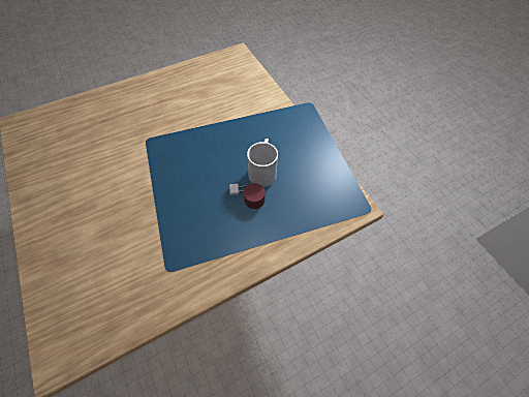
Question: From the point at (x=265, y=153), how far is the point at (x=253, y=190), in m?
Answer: 0.108

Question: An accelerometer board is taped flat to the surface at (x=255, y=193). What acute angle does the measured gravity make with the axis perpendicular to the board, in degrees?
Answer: 0

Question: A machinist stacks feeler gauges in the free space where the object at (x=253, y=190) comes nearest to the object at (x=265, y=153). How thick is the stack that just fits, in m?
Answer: 0.014

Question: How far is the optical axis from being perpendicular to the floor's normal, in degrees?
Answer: 60

